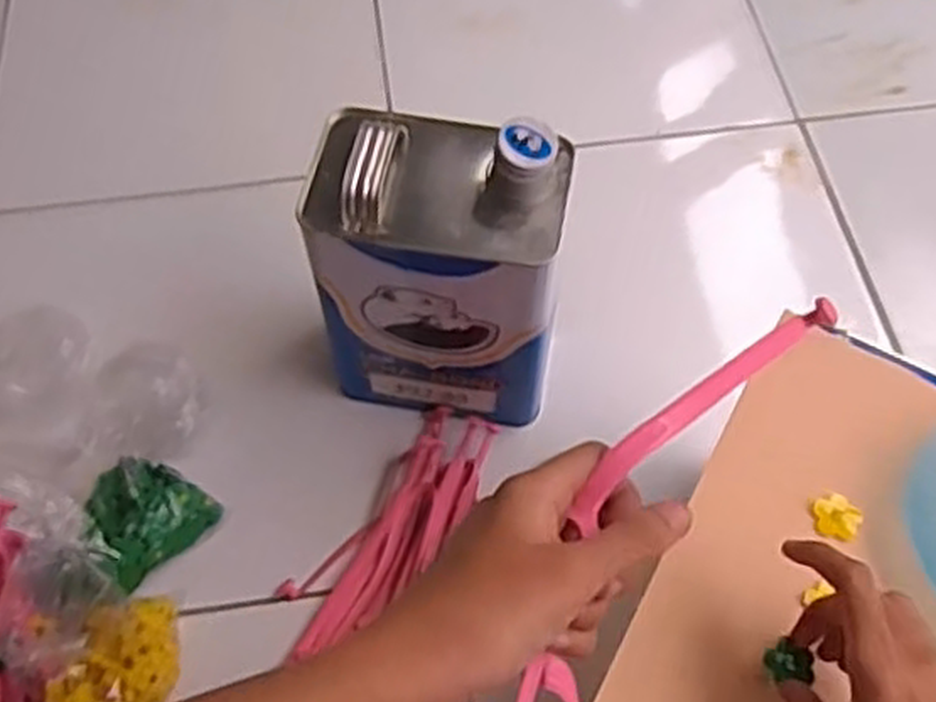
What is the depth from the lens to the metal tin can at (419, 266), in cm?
71.0
